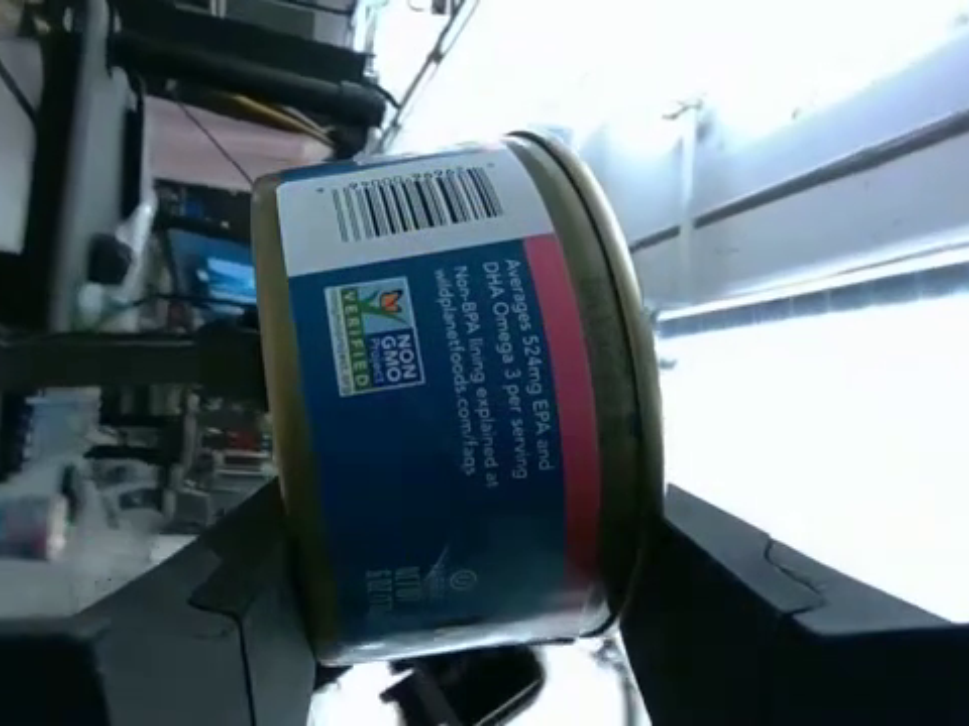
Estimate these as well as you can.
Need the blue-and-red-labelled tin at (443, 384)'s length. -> 69 mm
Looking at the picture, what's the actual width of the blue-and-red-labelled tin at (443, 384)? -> 47 mm
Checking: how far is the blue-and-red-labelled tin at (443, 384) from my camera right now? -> 78 mm
